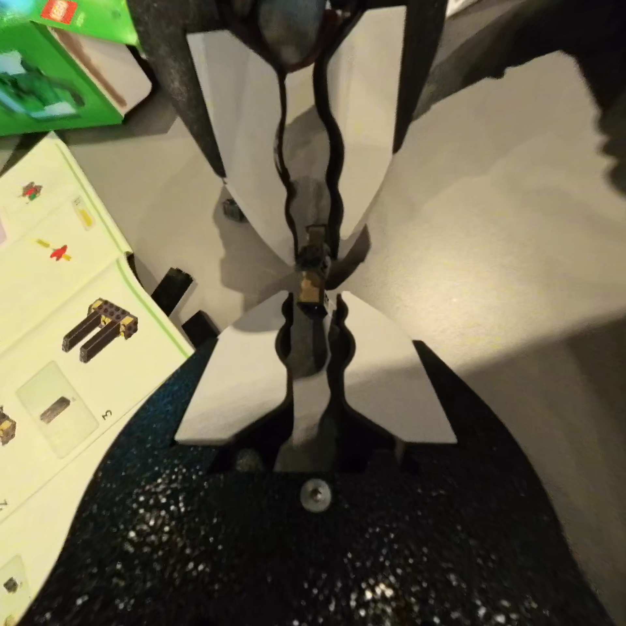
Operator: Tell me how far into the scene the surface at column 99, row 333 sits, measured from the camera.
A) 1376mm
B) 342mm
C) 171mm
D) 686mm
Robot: C
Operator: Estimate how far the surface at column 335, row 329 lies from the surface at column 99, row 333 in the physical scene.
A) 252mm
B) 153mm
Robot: B
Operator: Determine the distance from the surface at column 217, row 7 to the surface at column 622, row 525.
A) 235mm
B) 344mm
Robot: A
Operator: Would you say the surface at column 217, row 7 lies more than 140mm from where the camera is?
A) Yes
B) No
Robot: B
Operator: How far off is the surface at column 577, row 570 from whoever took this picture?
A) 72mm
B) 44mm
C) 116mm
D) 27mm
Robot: B
